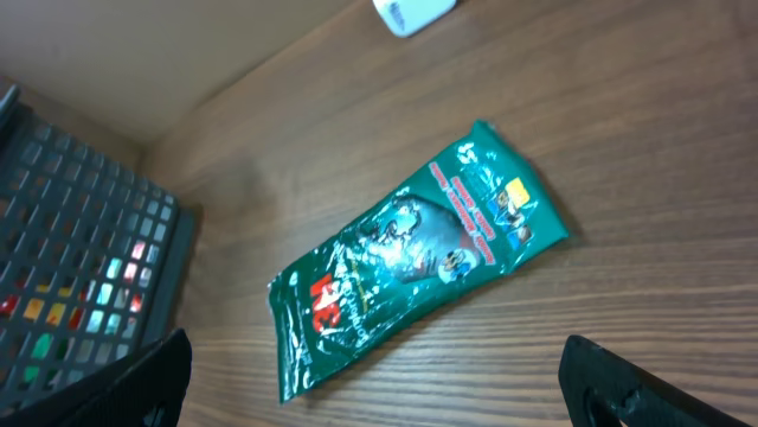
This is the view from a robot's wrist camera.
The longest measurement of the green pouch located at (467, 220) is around 288 millimetres.
